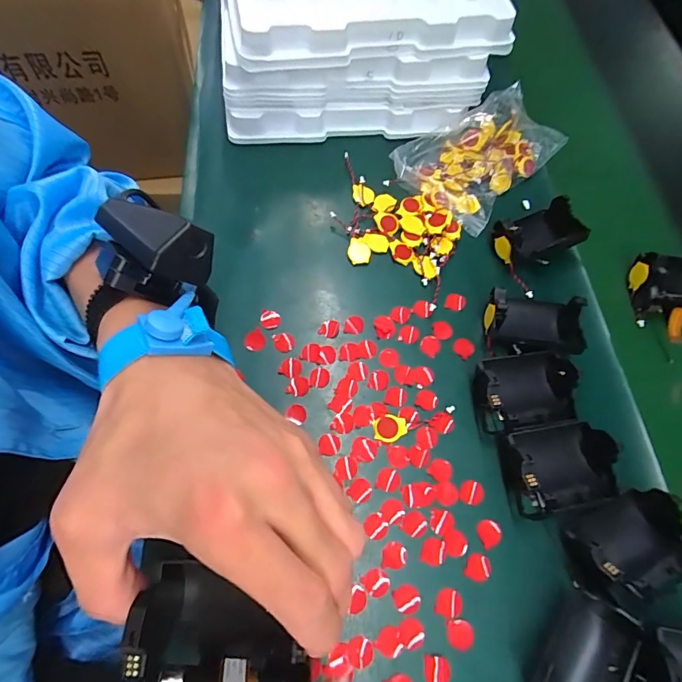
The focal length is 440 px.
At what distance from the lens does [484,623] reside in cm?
27.5

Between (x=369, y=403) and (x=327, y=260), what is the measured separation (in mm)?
133

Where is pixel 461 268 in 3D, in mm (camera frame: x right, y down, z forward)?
(108, -64, 383)

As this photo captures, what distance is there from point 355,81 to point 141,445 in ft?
1.236

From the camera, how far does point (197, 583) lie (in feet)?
0.655

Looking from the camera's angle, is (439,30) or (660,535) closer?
(660,535)

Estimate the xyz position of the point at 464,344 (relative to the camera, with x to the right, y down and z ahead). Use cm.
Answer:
(10.1, 0.2, 35.2)

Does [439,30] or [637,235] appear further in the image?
[637,235]

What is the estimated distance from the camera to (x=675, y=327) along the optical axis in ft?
1.232

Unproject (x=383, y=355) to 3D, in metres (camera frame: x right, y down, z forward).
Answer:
(0.034, 0.011, 0.345)

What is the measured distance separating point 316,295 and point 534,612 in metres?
0.269

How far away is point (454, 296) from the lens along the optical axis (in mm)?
371

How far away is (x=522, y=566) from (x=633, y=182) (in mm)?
460

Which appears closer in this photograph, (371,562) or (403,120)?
(371,562)

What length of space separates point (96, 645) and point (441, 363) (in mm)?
336

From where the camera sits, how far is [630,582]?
27.0cm

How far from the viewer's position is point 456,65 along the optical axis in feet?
1.282

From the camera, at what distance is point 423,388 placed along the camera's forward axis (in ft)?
1.105

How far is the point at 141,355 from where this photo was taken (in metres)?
0.201

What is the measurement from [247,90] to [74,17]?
238 millimetres

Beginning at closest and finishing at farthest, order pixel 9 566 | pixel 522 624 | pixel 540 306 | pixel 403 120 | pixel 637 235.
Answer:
pixel 9 566 → pixel 522 624 → pixel 540 306 → pixel 403 120 → pixel 637 235

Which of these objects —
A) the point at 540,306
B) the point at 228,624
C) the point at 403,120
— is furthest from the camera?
the point at 403,120

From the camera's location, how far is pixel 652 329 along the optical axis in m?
0.379
